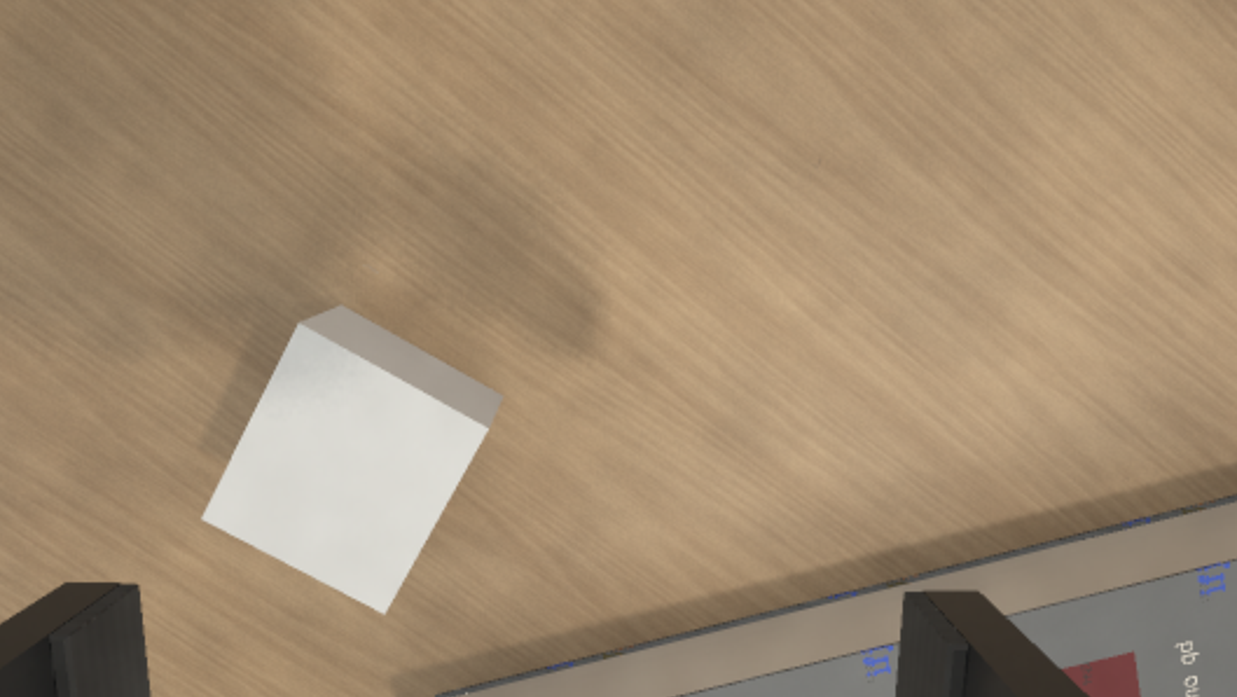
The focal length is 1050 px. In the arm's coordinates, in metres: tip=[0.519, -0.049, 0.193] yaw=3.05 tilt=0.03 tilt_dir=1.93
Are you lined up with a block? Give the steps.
Block: pixel (351, 454)
Spot straight below the gripper: (556, 426)
Error right in the picture: about -0.042 m
Error up in the picture: about 0.001 m
Picture right, in the arm's axes = (cos(yaw), sin(yaw)) = (cos(3.05), sin(3.05)) = (-0.996, 0.091)
Picture up, in the arm's axes = (-sin(yaw), cos(yaw)) = (-0.091, -0.996)
Move = error right * picture right + error up * picture up = -0.042 * (-0.996, 0.091) + 0.001 * (-0.091, -0.996) = (0.042, -0.005) m
Target = tip + move = (0.519, -0.049) + (0.042, -0.005) = (0.561, -0.054) m
Distance to move = sqrt(0.042^2 + (-0.005)^2) = 0.042 m
Lined up (within 0.02 m)? 0.042 >= 0.02, so no
